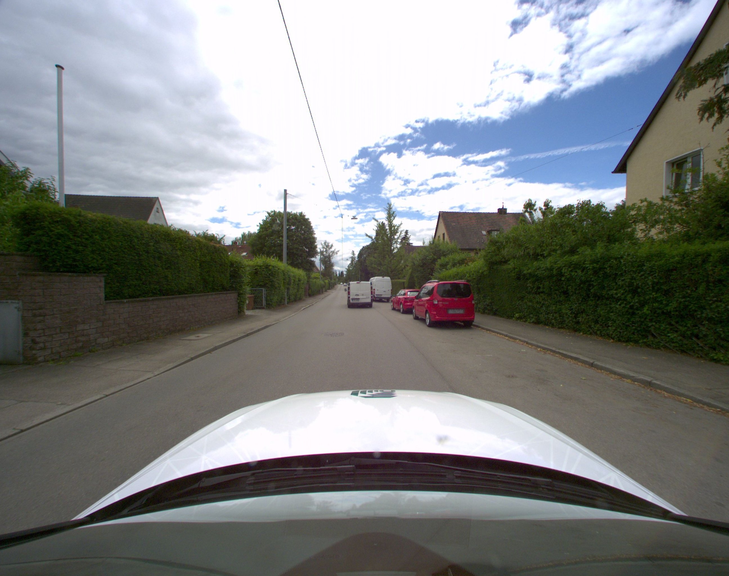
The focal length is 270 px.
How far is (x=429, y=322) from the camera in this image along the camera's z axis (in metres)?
10.2

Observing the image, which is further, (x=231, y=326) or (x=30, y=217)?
(x=231, y=326)

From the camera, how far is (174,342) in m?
7.22

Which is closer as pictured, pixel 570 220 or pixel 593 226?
pixel 593 226

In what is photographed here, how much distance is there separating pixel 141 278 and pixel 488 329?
10.7 meters

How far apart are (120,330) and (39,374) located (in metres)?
2.34

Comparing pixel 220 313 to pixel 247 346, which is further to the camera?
pixel 220 313

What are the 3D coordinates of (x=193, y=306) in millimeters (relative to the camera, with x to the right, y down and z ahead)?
(-6178, 686, 9597)

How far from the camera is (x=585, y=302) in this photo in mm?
7368

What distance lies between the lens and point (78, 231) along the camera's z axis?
5.98 metres

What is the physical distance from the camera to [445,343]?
7098mm

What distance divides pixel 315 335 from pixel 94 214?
19.8 feet

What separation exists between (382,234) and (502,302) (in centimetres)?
3553

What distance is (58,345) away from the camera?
5.56 m

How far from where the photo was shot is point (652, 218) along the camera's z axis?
573cm

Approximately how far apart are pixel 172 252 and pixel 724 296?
42.5 feet

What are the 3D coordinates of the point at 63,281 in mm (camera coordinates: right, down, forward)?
(-6347, -91, 5659)

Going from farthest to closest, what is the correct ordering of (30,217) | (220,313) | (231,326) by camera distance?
(220,313) → (231,326) → (30,217)

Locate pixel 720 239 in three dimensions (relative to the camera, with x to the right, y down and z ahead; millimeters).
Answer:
(6306, -836, 4902)

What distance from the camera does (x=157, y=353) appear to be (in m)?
6.21

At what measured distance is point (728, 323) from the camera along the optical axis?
4566 mm

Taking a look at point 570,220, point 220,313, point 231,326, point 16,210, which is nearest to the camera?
point 16,210

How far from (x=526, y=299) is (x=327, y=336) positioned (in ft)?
23.8
